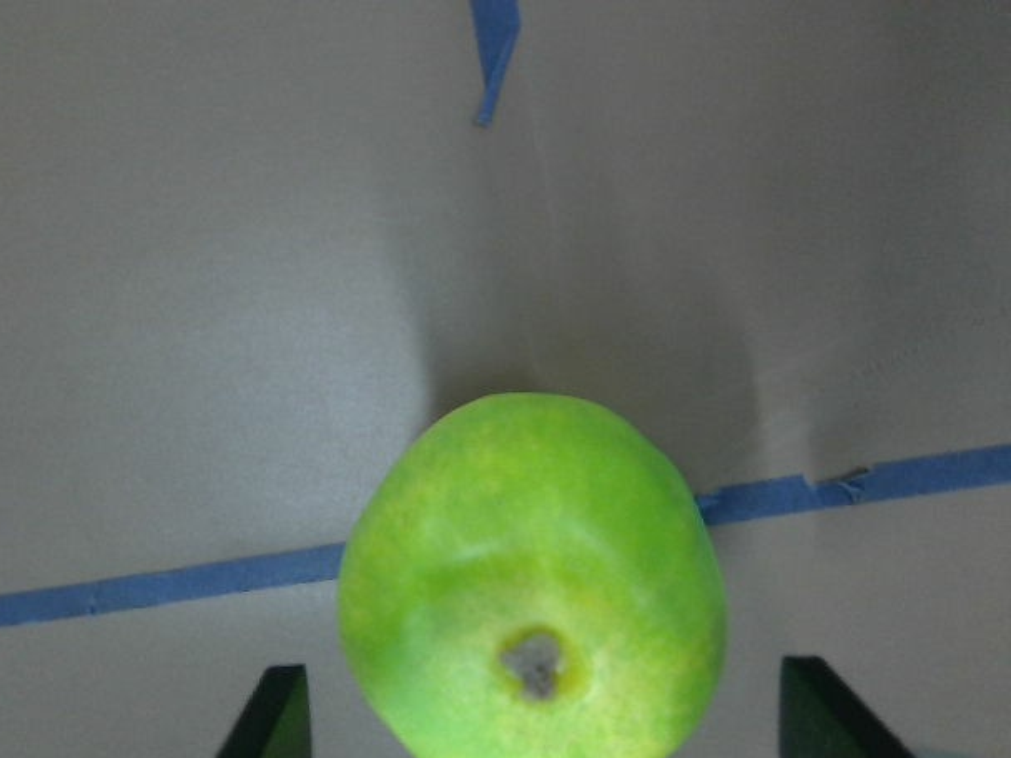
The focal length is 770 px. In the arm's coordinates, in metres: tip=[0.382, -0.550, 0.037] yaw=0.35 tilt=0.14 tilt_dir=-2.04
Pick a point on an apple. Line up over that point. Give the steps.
Apple: at (532, 605)
Where the gripper would land: (539, 677)
Gap right in the image ≈ 0.000 m
Gap up in the image ≈ 0.029 m
Image right, in the arm's axes = (cos(yaw), sin(yaw)) = (cos(0.35), sin(0.35)) = (0.939, 0.343)
Image up, in the arm's axes = (-sin(yaw), cos(yaw)) = (-0.343, 0.939)
Move = gap right * image right + gap up * image up = 0.000 * (0.939, 0.343) + 0.029 * (-0.343, 0.939) = (-0.010, 0.027) m
Target = tip + move = (0.382, -0.550) + (-0.010, 0.027) = (0.372, -0.523) m
Distance to move = sqrt((-0.010)^2 + 0.027^2) = 0.029 m
Lined up before moving (within 0.02 m)? 0.029 >= 0.02, so no
